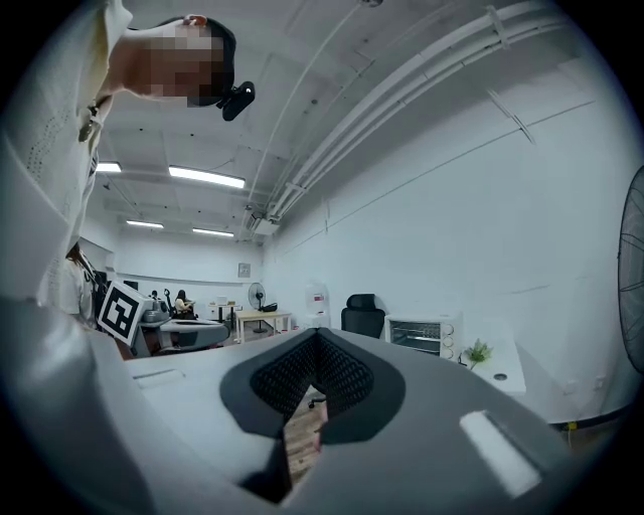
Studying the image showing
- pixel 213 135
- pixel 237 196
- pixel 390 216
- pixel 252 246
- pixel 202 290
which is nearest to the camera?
pixel 390 216

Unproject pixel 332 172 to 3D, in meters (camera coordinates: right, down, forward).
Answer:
(0.201, -1.371, 2.436)

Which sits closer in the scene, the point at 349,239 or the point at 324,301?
the point at 349,239

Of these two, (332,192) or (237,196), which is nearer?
(332,192)

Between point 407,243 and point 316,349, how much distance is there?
56.05 inches

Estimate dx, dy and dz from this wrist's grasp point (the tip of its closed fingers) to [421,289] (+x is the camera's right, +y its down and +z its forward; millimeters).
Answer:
(845, 260, 1009)

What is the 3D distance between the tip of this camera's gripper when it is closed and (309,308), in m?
2.12

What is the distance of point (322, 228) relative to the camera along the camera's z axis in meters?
2.50

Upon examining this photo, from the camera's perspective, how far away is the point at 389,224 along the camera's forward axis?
144.6 centimetres

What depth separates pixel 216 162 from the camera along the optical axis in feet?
8.04

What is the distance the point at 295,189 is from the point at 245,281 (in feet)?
14.25

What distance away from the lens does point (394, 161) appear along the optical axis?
1420 mm

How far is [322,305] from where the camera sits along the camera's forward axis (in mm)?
2131

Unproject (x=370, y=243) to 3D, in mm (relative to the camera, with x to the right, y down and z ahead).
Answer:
(555, -89, 1636)

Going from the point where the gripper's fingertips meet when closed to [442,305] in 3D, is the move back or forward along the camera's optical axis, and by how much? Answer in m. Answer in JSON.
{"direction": "forward", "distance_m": 0.840}

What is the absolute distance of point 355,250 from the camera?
182.4 centimetres

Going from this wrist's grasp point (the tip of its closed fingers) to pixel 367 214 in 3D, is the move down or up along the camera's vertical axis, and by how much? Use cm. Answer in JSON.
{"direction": "up", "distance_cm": 49.0}

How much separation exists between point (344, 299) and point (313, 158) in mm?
1826

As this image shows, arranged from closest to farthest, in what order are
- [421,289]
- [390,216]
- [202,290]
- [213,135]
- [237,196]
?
[421,289]
[390,216]
[213,135]
[237,196]
[202,290]

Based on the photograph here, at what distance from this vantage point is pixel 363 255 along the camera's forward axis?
1708 mm

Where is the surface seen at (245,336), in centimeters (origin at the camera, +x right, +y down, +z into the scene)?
(-195.3, 218.3, 337.1)

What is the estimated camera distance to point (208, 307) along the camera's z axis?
4314 mm

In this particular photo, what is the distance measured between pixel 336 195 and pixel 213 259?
4.96m

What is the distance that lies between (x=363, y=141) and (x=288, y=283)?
3.17 m

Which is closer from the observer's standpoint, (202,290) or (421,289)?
(421,289)

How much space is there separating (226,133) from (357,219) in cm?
259.2

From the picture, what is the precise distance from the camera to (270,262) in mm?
4969
